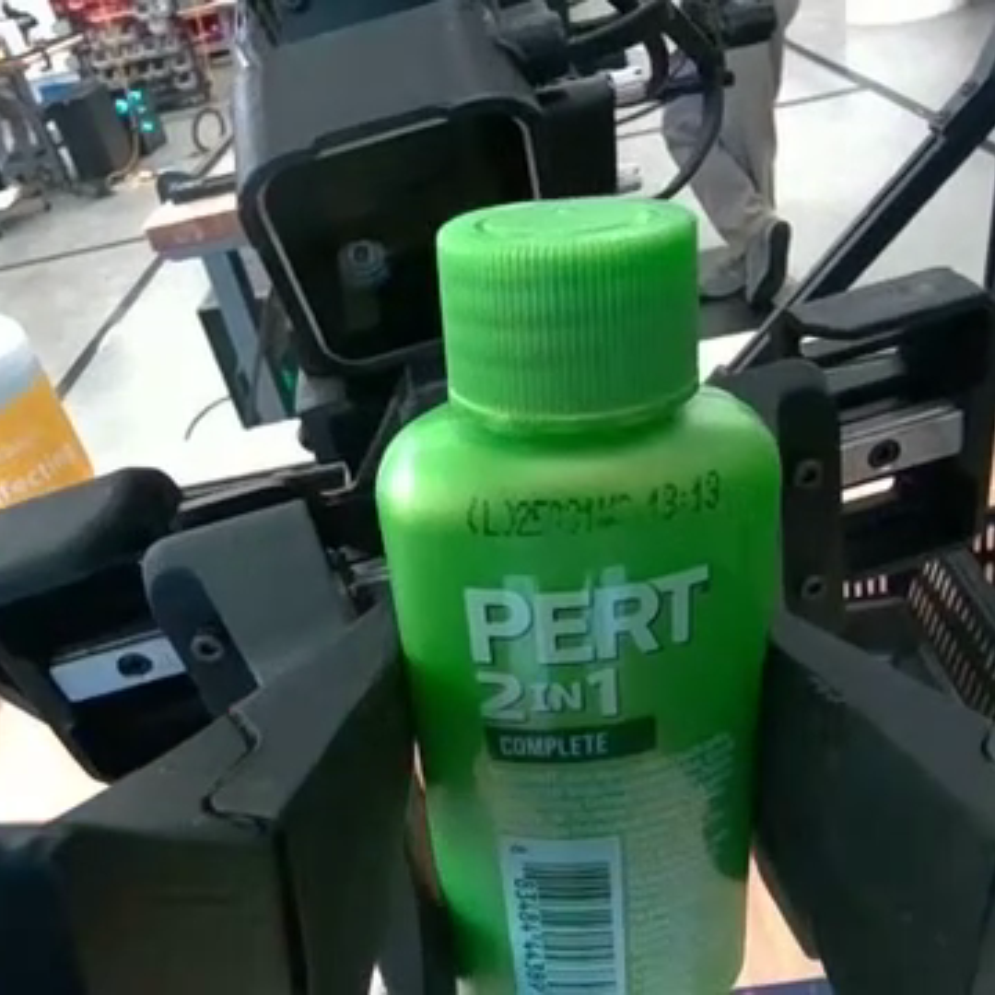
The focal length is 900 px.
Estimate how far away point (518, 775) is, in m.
0.09
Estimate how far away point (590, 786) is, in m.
0.09
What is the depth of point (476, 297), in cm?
7.7
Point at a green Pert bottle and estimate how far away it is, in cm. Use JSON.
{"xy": [581, 487], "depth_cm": 7.7}
